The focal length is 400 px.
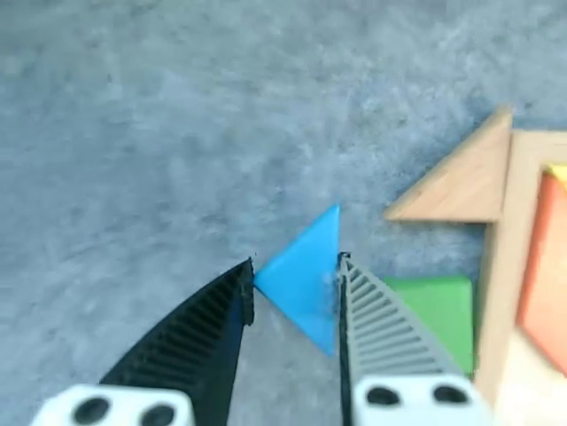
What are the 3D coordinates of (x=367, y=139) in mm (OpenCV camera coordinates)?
(26, -23, 126)

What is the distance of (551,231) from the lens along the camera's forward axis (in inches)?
4.79

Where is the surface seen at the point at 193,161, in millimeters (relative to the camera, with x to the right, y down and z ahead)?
(-30, -17, 132)

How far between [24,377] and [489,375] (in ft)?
0.574

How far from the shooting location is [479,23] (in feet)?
0.378

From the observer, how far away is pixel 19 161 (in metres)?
0.136

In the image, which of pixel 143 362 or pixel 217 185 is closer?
pixel 143 362

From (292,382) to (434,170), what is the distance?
0.300ft

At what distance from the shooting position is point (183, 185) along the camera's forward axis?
0.441 feet

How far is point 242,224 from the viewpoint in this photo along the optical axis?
0.447 ft

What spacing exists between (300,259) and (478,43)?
0.082 m

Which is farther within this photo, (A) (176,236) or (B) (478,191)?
(A) (176,236)

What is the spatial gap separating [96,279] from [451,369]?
121 mm

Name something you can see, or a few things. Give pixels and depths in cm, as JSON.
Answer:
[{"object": "light blue triangle", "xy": [305, 284], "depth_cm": 12.7}, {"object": "green square", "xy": [435, 311], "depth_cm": 13.0}, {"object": "tan triangle", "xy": [466, 181], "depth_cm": 11.8}]

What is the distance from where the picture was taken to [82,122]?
0.431 ft

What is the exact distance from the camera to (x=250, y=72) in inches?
4.85

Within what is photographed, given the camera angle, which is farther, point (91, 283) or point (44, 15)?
point (91, 283)

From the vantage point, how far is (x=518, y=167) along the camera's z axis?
117mm
